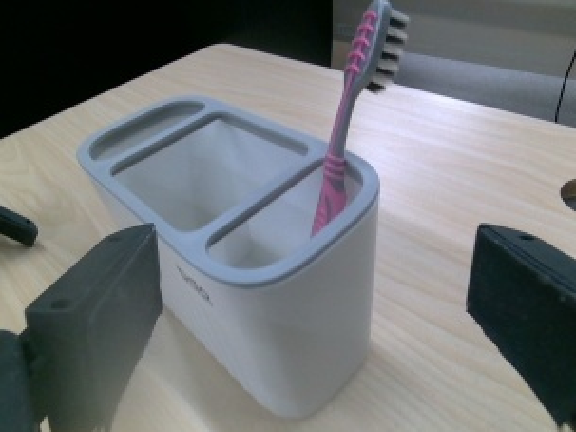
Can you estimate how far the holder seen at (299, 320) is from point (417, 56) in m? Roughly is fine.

2.05 meters

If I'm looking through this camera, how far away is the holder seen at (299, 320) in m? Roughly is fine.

0.15 meters

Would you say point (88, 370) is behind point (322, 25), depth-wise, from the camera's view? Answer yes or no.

no

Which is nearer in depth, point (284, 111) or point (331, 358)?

point (331, 358)

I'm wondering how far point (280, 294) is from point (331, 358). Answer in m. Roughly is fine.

0.07 meters

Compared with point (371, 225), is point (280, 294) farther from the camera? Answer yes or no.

no

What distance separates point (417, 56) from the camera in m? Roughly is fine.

1.94 meters

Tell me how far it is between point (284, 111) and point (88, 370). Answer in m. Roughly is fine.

0.42 meters

